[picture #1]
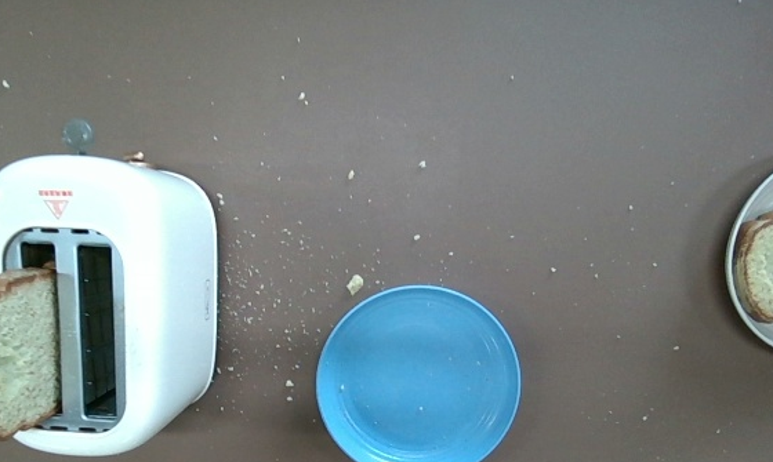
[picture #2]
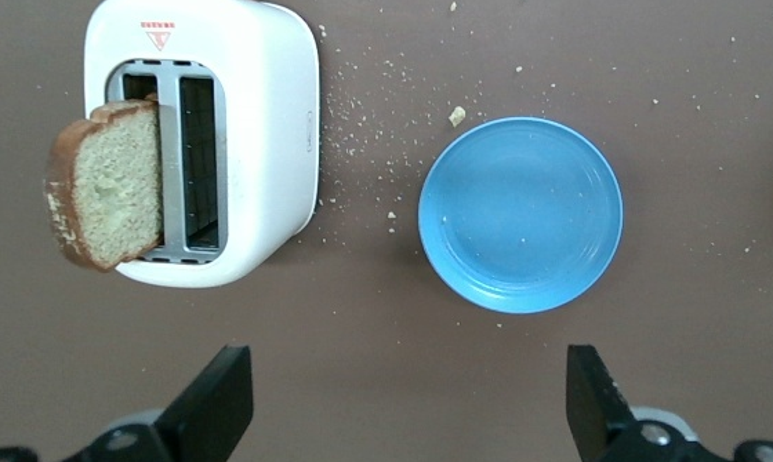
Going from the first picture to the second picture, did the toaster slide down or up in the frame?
up
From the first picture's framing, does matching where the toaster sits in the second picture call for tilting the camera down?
yes
